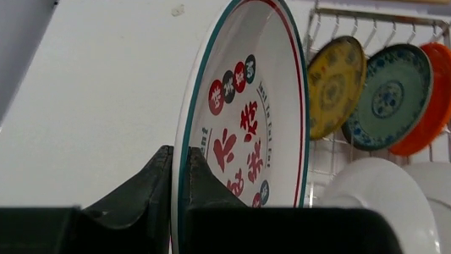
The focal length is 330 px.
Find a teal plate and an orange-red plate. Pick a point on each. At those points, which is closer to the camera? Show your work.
Teal plate: at (392, 95), depth: about 43.8 cm
Orange-red plate: at (436, 101), depth: about 37.1 cm
Compare the depths: 37.1 < 43.8
Closer: orange-red plate
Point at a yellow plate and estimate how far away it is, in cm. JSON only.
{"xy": [335, 86], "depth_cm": 44.9}
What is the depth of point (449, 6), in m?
0.403
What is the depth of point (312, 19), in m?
0.454
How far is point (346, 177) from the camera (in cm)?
38.0
